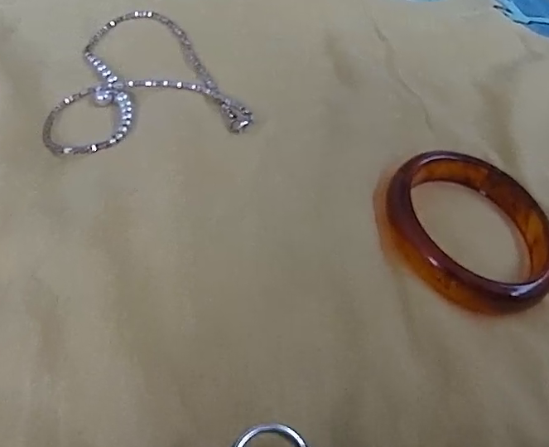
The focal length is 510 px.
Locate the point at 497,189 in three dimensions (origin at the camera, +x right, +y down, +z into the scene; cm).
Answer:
(9.6, -1.9, 20.9)

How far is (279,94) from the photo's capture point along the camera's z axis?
0.743ft

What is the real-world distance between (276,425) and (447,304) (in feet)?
0.254

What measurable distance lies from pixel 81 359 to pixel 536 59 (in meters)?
0.341

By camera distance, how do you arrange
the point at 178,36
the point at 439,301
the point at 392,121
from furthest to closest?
the point at 178,36, the point at 392,121, the point at 439,301

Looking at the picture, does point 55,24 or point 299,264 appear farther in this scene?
point 55,24

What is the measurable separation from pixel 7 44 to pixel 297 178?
6.89 inches

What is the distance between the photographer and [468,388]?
0.145 m

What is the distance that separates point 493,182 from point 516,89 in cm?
10.5

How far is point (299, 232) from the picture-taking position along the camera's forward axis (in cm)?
17.6

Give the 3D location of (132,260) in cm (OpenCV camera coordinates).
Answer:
(-4.5, 1.1, 15.8)

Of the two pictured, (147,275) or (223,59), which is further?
(223,59)

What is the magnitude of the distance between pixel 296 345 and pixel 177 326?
0.115 feet

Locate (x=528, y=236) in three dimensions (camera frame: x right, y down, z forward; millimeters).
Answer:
(106, 1, 196)

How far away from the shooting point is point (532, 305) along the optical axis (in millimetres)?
171

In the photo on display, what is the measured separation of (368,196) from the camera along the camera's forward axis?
7.59 inches

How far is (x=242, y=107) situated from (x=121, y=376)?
0.423ft

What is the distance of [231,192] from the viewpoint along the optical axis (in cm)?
18.4

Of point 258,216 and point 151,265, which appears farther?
point 258,216

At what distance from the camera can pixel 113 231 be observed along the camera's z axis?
0.539 feet

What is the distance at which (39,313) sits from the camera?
139 millimetres

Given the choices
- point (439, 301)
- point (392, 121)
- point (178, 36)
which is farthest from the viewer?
point (178, 36)

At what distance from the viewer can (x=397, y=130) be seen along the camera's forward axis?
22.2 cm
